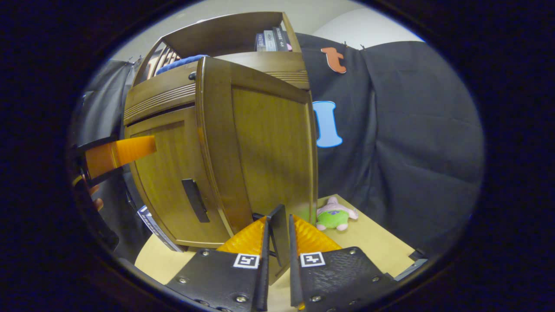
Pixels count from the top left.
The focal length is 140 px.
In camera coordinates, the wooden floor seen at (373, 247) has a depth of 32.7 cm.
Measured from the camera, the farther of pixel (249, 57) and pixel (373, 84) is pixel (373, 84).
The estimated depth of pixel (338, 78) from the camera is 68.5 cm.
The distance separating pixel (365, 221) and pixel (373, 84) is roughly 100.2 cm.
